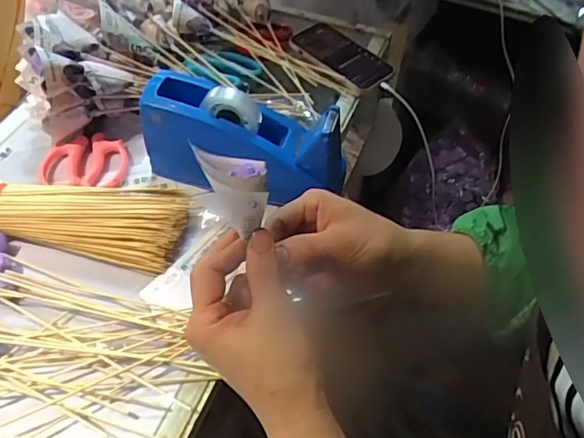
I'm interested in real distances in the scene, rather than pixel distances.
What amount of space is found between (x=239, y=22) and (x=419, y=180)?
0.515m

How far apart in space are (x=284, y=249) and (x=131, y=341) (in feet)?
0.649

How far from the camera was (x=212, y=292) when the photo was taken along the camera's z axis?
30.5 cm

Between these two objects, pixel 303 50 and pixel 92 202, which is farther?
pixel 303 50

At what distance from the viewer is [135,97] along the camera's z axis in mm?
574

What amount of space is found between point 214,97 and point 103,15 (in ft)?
0.590

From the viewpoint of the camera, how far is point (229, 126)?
49.5 centimetres

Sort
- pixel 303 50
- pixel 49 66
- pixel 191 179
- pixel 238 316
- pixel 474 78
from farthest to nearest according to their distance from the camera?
pixel 474 78 > pixel 303 50 > pixel 191 179 > pixel 49 66 > pixel 238 316

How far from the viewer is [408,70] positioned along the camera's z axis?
103.2cm

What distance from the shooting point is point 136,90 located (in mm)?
567

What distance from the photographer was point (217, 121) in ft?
1.601

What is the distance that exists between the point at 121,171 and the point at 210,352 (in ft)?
1.097

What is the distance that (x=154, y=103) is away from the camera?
49.7 centimetres

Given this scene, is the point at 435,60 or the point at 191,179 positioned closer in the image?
the point at 191,179

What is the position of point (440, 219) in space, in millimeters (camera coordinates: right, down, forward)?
(295, 1, 991)

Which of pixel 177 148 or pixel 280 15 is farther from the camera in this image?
pixel 280 15

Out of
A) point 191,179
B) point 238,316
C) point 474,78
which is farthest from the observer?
point 474,78

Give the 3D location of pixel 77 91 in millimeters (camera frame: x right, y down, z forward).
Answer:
(-231, -137, 536)

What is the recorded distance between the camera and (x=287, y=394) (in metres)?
0.283

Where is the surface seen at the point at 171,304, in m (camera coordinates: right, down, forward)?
(-0.112, 0.079, 0.461)

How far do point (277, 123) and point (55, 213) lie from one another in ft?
0.776

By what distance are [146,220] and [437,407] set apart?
344 millimetres

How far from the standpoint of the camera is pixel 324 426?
28.7cm
